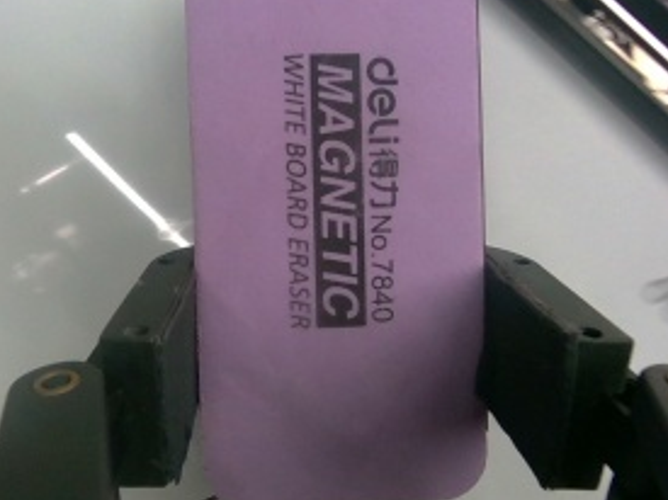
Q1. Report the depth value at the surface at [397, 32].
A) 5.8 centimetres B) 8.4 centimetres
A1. B

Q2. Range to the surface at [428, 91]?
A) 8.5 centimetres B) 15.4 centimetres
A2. A

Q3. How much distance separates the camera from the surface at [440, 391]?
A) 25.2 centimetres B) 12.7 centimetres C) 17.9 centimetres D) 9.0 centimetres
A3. D

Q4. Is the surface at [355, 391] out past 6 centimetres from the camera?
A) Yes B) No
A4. A

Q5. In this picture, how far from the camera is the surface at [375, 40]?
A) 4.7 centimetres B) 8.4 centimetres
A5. B

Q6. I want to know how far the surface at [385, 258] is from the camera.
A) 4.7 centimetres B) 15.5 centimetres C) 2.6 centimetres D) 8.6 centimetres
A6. D

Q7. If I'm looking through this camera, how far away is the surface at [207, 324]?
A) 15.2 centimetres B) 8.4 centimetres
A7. B

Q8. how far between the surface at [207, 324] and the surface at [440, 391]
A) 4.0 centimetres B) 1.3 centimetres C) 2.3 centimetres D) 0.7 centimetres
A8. A

